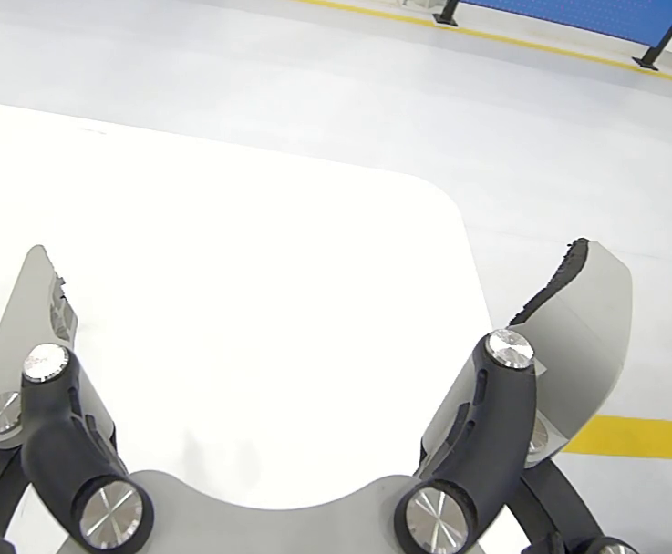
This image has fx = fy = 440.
- How far into the scene is the spot at pixel (131, 299), counting from the camera, in m? Number only.
= 0.31
- How far into the scene is the spot at pixel (439, 2), counting from the camera, in m? Number only.
= 2.32
- How far into the scene is the spot at pixel (664, 121), counting from the camera, in m? Number only.
= 2.33
- How far into the scene is the spot at pixel (54, 426), counting from the camera, in m? Number only.
= 0.07
- How far into the scene is the spot at pixel (68, 193), counting from the camera, in m? Number only.
= 0.34
- How far into the scene is the spot at pixel (523, 56), counting from the camera, in m? Number only.
= 2.42
